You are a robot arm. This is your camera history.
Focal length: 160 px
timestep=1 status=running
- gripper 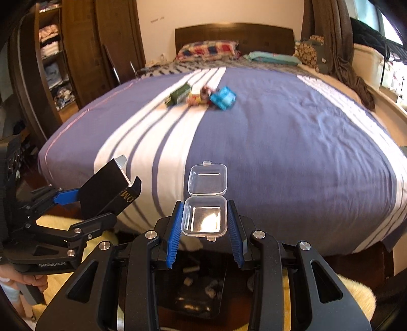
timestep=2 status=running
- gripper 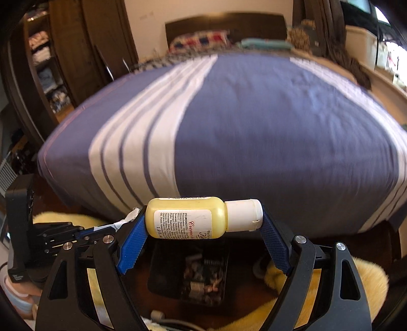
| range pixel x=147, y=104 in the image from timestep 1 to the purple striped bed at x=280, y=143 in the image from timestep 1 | 392 millimetres |
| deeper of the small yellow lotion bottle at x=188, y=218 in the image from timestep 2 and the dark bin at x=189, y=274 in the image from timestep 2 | The dark bin |
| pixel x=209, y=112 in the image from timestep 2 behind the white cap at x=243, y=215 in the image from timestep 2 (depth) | 136 millimetres |
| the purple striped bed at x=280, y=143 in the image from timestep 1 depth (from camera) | 221 millimetres |
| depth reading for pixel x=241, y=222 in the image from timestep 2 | 98 millimetres |
